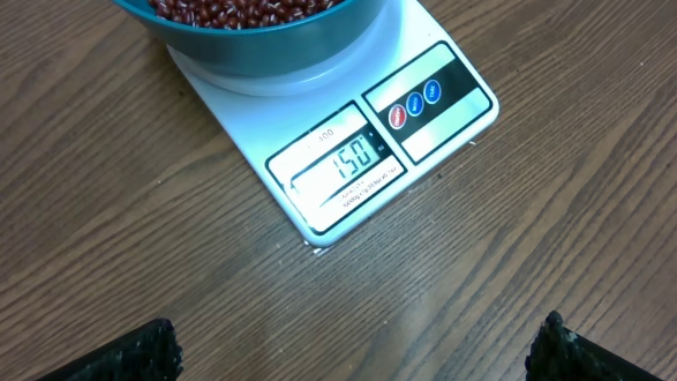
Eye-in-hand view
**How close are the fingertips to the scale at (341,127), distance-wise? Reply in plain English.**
That's about 15.8cm.

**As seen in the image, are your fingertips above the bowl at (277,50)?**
No.

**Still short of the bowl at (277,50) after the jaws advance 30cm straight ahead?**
no

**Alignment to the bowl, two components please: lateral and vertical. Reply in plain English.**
I'd say 3.8cm left and 6.2cm up.

